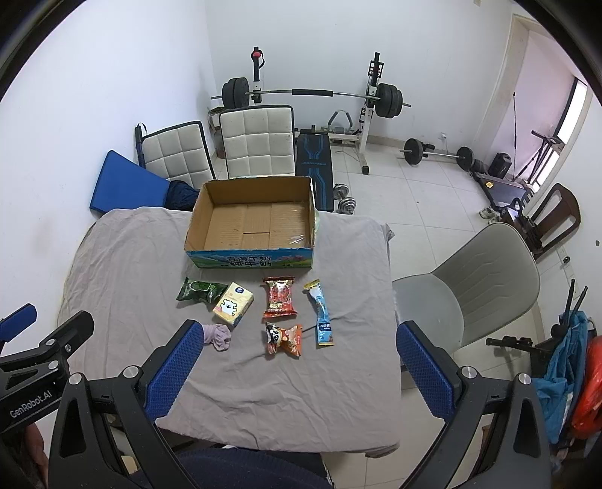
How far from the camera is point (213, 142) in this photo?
201.3cm

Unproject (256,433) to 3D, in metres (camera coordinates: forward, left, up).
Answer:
(0.394, 0.098, -0.397)

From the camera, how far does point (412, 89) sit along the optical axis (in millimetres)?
1638

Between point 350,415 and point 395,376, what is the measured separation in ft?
0.463

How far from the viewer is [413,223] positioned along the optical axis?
1650mm

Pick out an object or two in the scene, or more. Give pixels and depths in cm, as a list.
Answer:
- empty cardboard box (251, 218): 71.1 cm
- green packet (198, 290): 54.8 cm
- orange panda snack (284, 339): 47.9 cm
- grey cloth (124, 256): 62.5 cm
- barbell rack (312, 93): 154.2 cm
- balled purple sock (219, 336): 49.1 cm

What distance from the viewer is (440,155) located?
220.7 cm

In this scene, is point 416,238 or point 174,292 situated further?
point 416,238

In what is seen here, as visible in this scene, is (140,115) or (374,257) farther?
(140,115)

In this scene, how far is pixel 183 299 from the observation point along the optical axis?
545mm

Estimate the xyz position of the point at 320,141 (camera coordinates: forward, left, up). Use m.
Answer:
(1.876, -0.172, 0.983)

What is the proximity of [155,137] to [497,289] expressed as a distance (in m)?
1.705

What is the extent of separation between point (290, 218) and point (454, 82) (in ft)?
7.693

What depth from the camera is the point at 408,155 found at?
205.3 cm

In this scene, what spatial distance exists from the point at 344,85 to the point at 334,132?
1.677ft

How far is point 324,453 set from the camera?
37.6 cm

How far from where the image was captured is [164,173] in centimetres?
109.4

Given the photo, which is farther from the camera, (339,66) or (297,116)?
(297,116)
